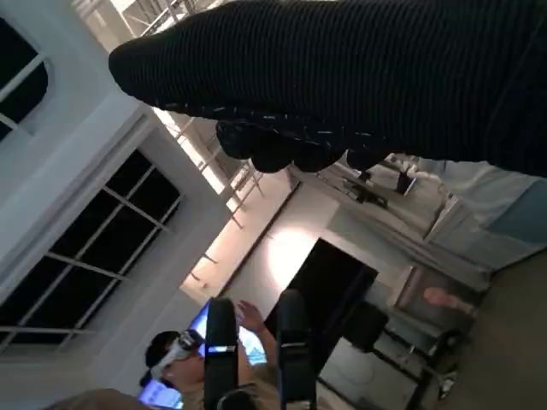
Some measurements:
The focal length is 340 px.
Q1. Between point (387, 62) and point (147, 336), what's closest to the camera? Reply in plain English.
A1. Between point (387, 62) and point (147, 336), the lens is nearest to point (387, 62).

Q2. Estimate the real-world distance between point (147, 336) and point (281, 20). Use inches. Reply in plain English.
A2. The segment joining point (147, 336) and point (281, 20) has a length of 70.0 inches.

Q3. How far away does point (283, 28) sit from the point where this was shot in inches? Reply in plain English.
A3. From the viewpoint of this photo, point (283, 28) is 2.5 inches away.

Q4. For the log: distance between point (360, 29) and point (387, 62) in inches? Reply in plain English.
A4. From point (360, 29) to point (387, 62) it is 0.3 inches.

